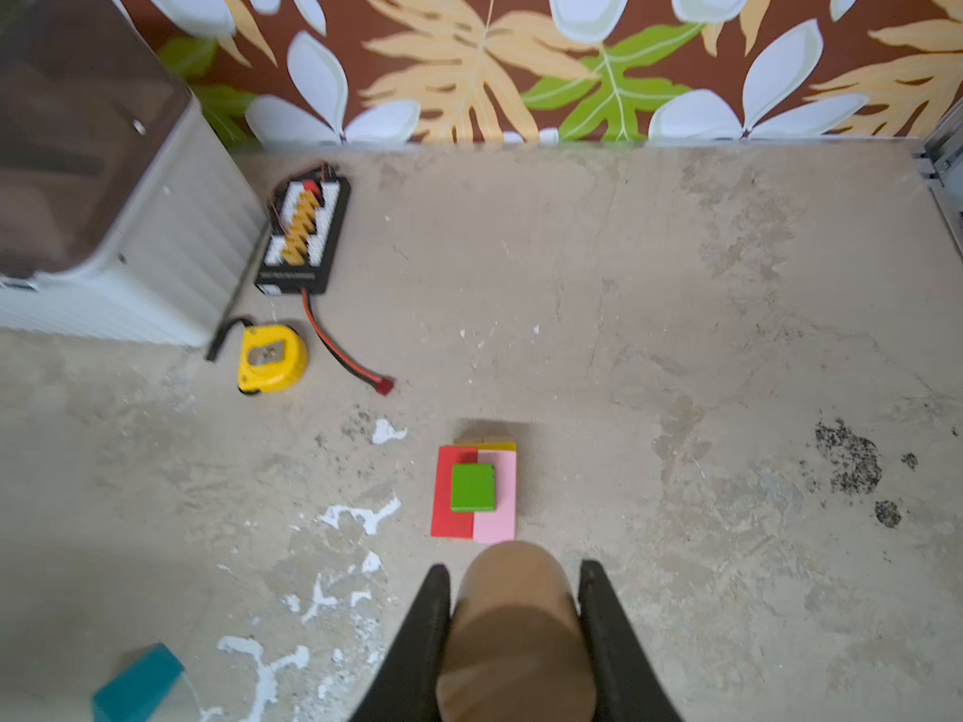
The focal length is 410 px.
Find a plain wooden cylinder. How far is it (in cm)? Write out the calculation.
Location: (517, 668)
Endpoints: (449, 631), (581, 631)
Apparent size = 581 - 449 = 132 px
True size ≈ 2.3 cm
Distance = focal length * true size / apparent size = 410 * 2.3 / 132 = 7.1 cm
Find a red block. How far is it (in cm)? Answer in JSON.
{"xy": [449, 524], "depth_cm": 28.4}
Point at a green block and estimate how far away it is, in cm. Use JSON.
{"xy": [473, 477], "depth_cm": 28.1}
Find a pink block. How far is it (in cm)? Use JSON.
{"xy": [493, 524], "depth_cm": 28.2}
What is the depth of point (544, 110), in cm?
48.1
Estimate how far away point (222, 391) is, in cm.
38.3
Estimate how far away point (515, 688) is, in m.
0.067
